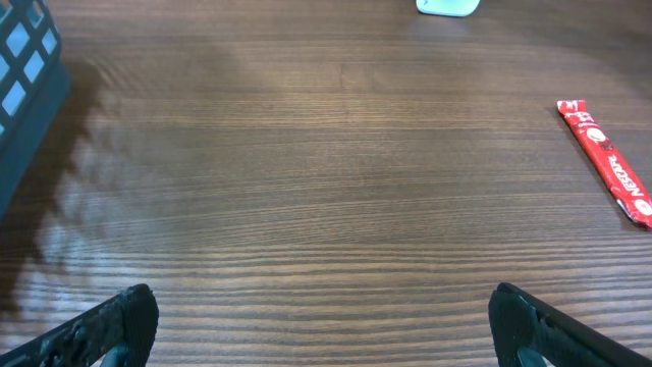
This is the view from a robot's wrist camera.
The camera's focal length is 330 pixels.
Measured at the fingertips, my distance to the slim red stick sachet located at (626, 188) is 35 centimeters.
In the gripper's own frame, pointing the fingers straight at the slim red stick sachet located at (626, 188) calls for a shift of 28 centimeters to the right and 6 centimeters down.
